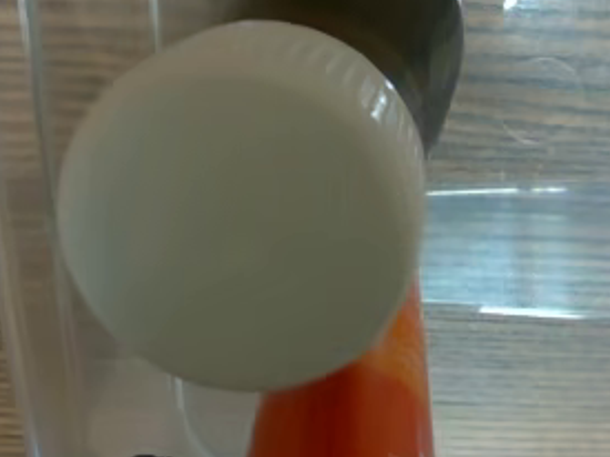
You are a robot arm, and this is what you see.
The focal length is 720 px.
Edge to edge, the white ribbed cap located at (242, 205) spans 2.8cm.
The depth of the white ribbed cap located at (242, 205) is 5.5cm.
